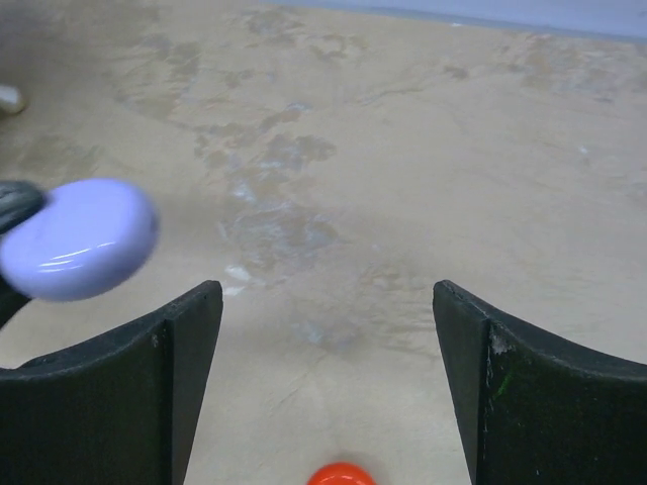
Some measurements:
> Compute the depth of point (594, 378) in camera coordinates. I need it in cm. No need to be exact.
6 cm or so.
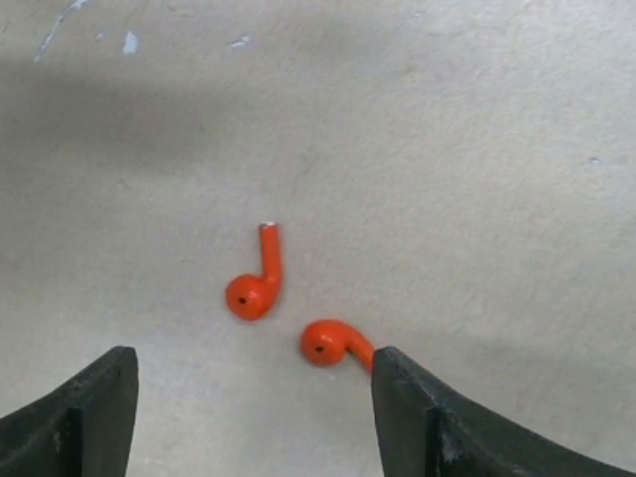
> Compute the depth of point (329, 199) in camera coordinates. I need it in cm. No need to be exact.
20 cm or so.
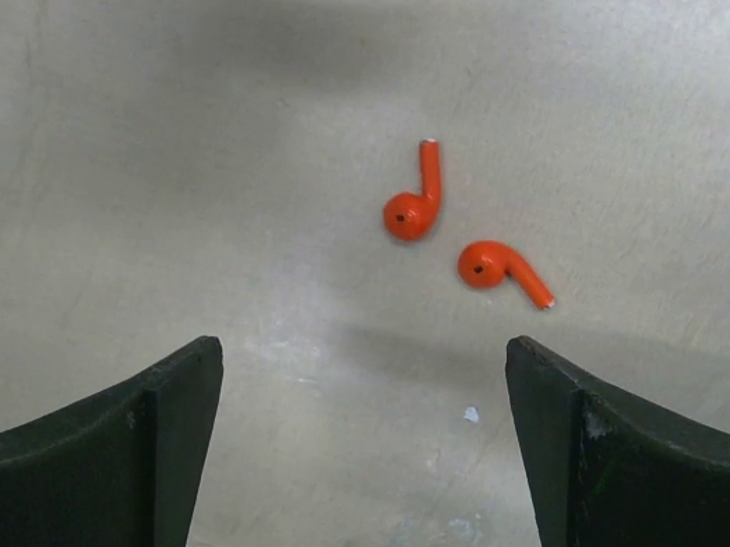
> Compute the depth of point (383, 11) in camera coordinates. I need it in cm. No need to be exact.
18 cm or so.
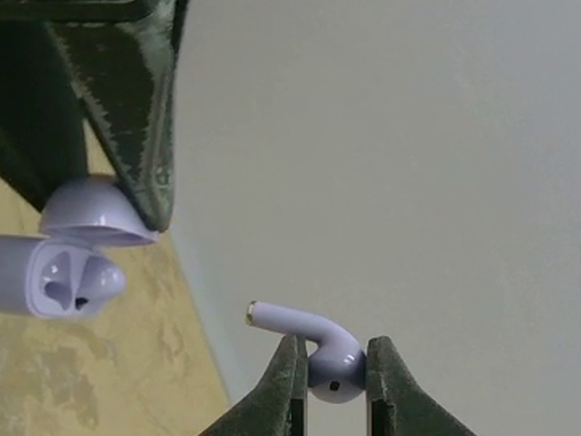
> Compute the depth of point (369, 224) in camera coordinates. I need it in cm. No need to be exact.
58 cm or so.
